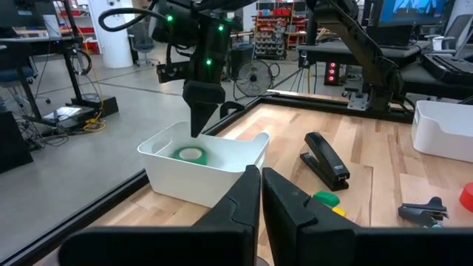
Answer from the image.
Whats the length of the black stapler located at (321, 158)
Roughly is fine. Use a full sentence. The length of the black stapler located at (321, 158) is about 121 millimetres.
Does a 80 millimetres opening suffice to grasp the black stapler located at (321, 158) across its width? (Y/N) Y
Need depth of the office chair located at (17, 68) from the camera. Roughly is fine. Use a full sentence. Along the camera's viewing axis, the office chair located at (17, 68) is 2389 millimetres out.
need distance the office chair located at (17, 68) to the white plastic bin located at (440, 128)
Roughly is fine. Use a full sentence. Taking depth into account, the office chair located at (17, 68) and the white plastic bin located at (440, 128) are 3324 millimetres apart.
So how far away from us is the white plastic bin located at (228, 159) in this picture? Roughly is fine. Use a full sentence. The camera is separated from the white plastic bin located at (228, 159) by 469 millimetres.
